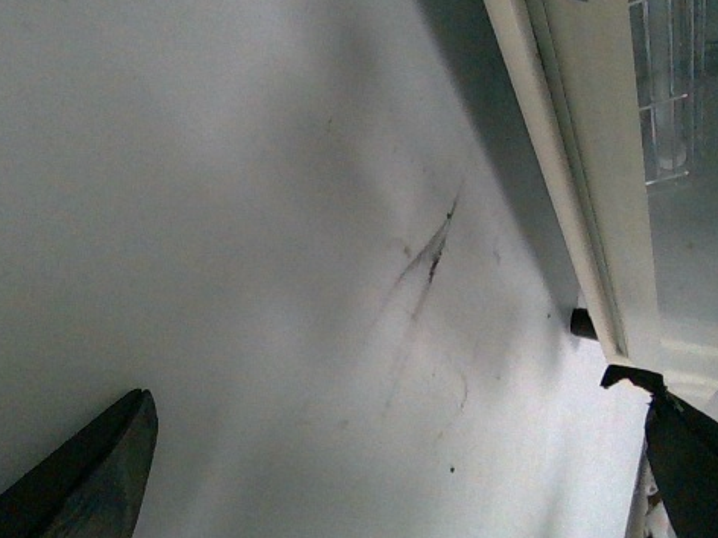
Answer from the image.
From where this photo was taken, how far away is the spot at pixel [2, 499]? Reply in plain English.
Judging by eye, the spot at pixel [2, 499] is 6.9 cm from the camera.
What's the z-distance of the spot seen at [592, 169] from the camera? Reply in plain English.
The estimated depth of the spot seen at [592, 169] from the camera is 17.6 cm.
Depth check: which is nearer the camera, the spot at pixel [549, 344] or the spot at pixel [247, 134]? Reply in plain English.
Of the spot at pixel [549, 344] and the spot at pixel [247, 134], the camera is closer to the spot at pixel [247, 134].
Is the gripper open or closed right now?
Wide open
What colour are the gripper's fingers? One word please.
Black
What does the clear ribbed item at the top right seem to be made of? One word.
Plastic
